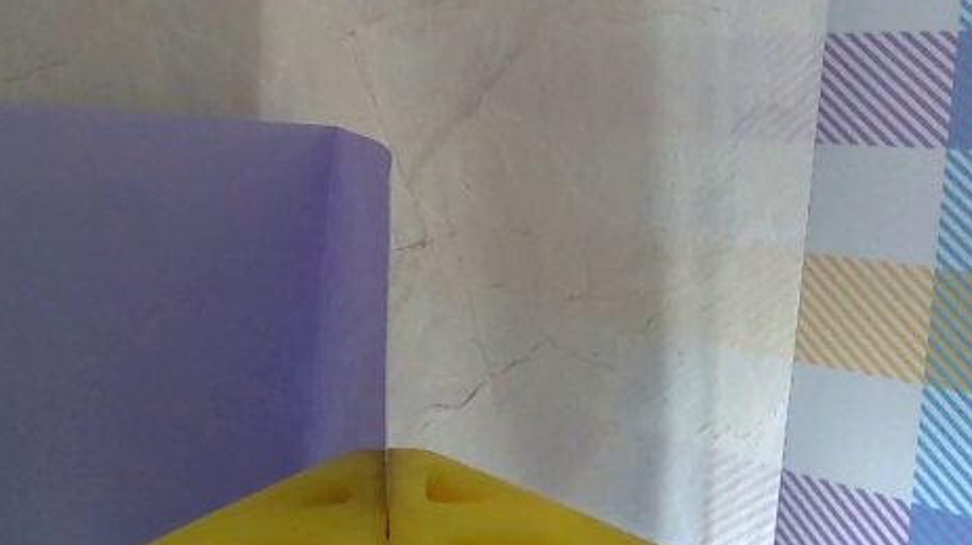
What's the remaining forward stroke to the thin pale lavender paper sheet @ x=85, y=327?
3.9 cm

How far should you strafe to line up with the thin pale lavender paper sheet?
4.7 cm left

